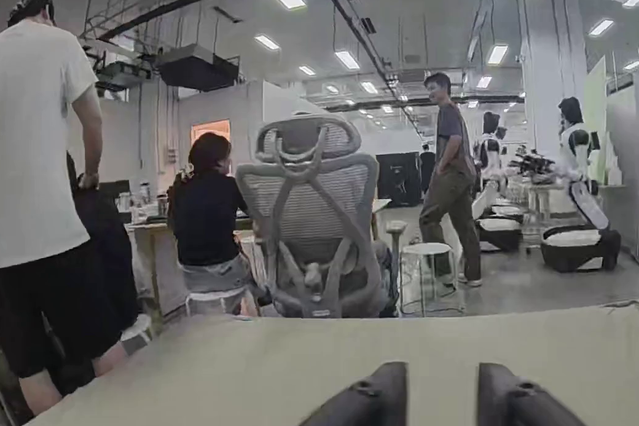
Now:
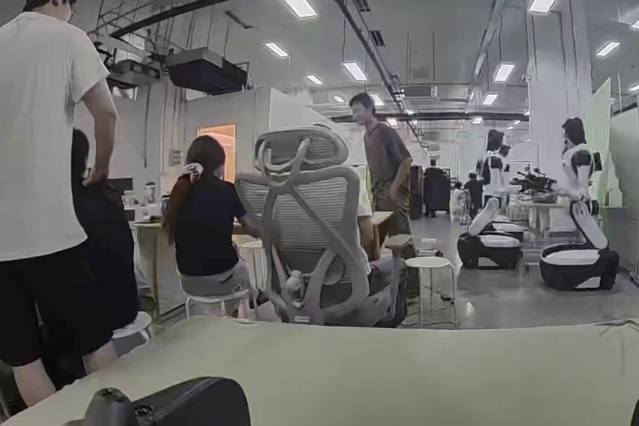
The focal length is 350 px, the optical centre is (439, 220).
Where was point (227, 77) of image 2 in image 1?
[218, 72]
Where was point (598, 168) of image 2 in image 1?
[596, 147]
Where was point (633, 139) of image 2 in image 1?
[630, 118]
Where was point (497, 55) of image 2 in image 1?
[490, 37]
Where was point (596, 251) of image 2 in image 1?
[597, 231]
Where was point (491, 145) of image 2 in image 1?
[487, 128]
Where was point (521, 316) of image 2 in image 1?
[525, 299]
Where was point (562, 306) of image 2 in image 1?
[565, 288]
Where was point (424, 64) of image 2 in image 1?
[417, 49]
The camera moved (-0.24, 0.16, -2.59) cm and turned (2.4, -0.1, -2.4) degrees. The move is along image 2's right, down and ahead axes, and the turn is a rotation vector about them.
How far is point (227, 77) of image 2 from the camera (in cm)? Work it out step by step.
Match in image 1: (218, 72)
Lens distortion: too large to triangulate
Estimated depth ≈ 568.7 cm
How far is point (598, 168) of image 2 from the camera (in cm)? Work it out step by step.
Match in image 1: (596, 147)
Lens distortion: too large to triangulate
Estimated depth ≈ 289.9 cm
